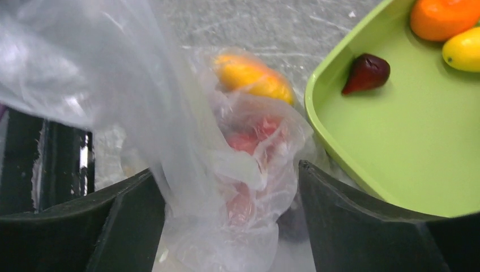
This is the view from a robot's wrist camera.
Q: Suppose the orange fruit @ (442, 18) is dragged straight away from the red fruit @ (369, 76). Which way does it move in the camera's view, right or left?
A: right
Q: Does moving the yellow fruit @ (461, 51) a short way to the right in the image take it farther from the red fruit @ (369, 76)?
A: yes
Q: Seen from the wrist camera, should the robot steer its gripper right or left to approach the orange fruit @ (442, 18)?
A: right
Q: A hand reaching in from which edge of the photo is less likely to knock the yellow fruit @ (461, 51), right or left?
A: left
